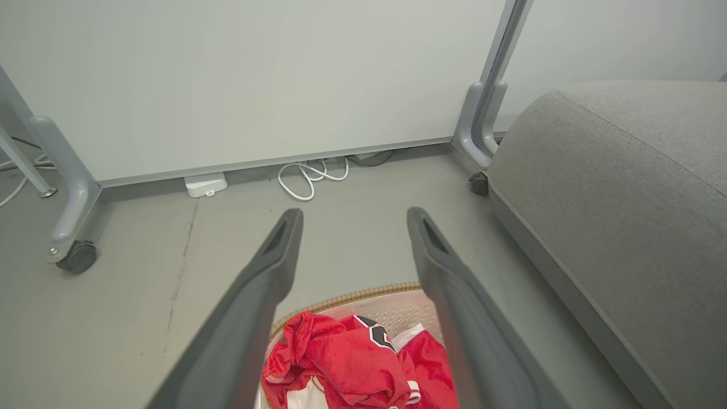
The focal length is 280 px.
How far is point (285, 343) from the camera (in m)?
0.324
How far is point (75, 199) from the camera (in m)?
0.560
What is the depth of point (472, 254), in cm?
61.6
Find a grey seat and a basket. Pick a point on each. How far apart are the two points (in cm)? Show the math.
Grey seat: pixel (609, 168), depth ≈ 37.4 cm
Basket: pixel (395, 304), depth ≈ 39.5 cm
Offset in the image plane ≈ 35.6 cm
Depth offset = 39.5 - 37.4 = 2.1 cm
Distance = √(offset in the image plane² + depth offset²) = √(35.6² + 2.1²) = 35.7 cm
